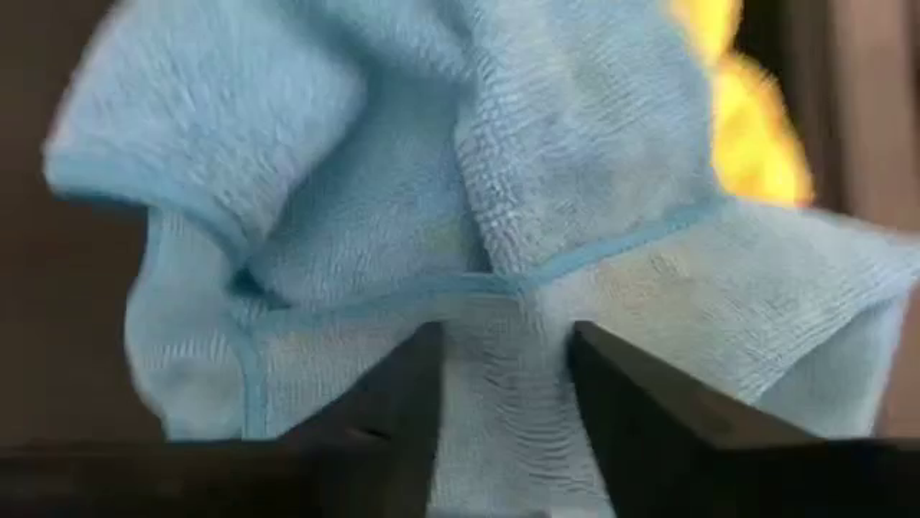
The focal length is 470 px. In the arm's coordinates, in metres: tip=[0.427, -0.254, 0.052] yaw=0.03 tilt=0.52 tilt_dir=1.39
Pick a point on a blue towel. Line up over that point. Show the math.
Blue towel: pixel (502, 338)
Going straight down, the gripper lands at: (507, 342)
Error right in the picture ~ -0.002 m
Error up in the picture ~ 0.001 m
Picture right, in the arm's axes = (cos(yaw), sin(yaw)) = (cos(0.03), sin(0.03)) = (1.000, 0.030)
Picture up, in the arm's axes = (-sin(yaw), cos(yaw)) = (-0.030, 1.000)
Move = error right * picture right + error up * picture up = -0.002 * (1.000, 0.030) + 0.001 * (-0.030, 1.000) = (-0.002, 0.001) m
New position = tip + move = (0.427, -0.254) + (-0.002, 0.001) = (0.425, -0.253) m
Distance to move = sqrt((-0.002)**2 + 0.001**2) = 0.002 m
Lined up already (within 0.02 m)? 0.002 < 0.02, so yes
